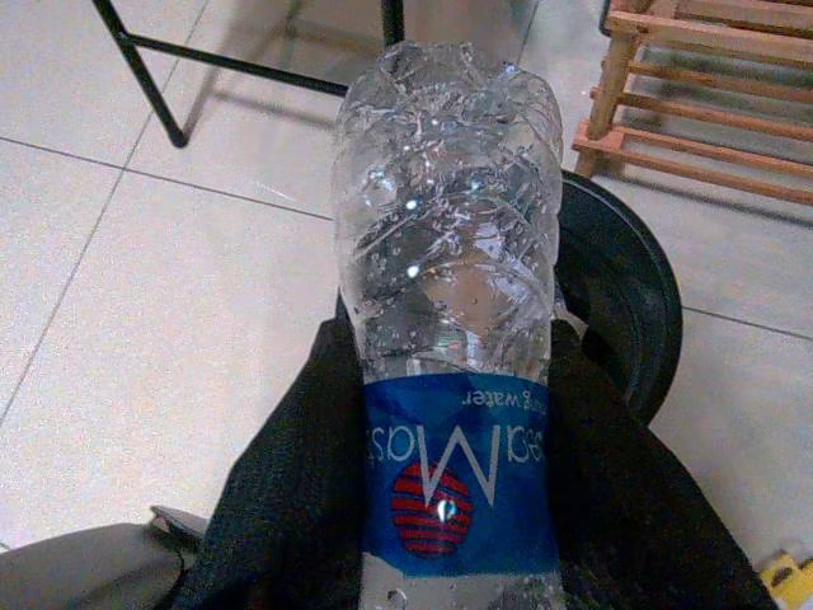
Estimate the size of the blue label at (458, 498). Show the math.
Actual size ≈ 2.4 cm
Edges: (456, 374), (460, 574)
Apparent size = √((460 − 456)² + (574 − 374)²) = 200 px
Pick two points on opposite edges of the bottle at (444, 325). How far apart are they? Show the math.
Actual size ≈ 3.0 cm
Edges: (353, 326), (548, 325)
Apparent size = √((548 − 353)² + (326 − 325)²) = 195 px
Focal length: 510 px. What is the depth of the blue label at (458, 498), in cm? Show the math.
Distance from the camera = focal length × actual size ÷ apparent size = 510 × 2.4 ÷ 200 = 6.1 cm
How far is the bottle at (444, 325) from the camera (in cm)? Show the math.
Distance from the camera = focal length × actual size ÷ apparent size = 510 × 3.0 ÷ 195 = 7.8 cm
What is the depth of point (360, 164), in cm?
9.0
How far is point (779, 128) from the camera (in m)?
0.57
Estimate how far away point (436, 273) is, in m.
0.08
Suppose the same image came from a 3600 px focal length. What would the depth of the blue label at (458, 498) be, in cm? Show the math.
Distance from the camera = focal length × actual size ÷ apparent size = 3600 × 2.4 ÷ 200 = 43.2 cm
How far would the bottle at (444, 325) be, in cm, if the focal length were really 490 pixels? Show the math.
Distance from the camera = focal length × actual size ÷ apparent size = 490 × 3.0 ÷ 195 = 7.5 cm
